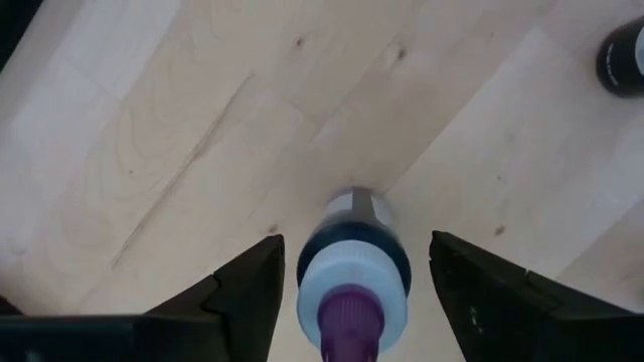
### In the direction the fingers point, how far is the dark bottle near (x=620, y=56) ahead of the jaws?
2.0 in.

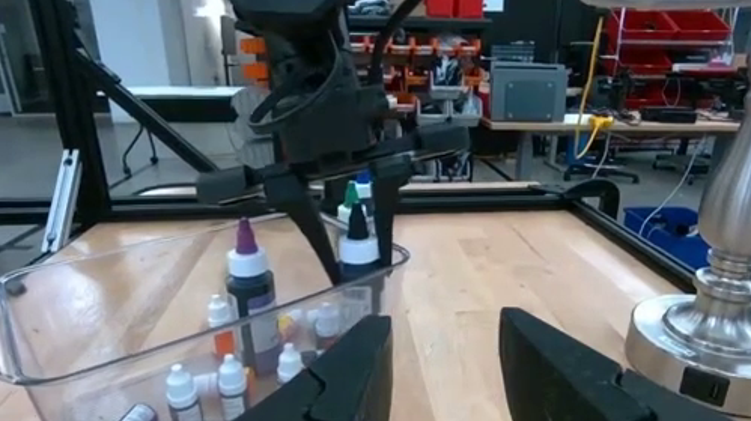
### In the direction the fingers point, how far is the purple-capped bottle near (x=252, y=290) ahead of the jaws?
7.6 in.

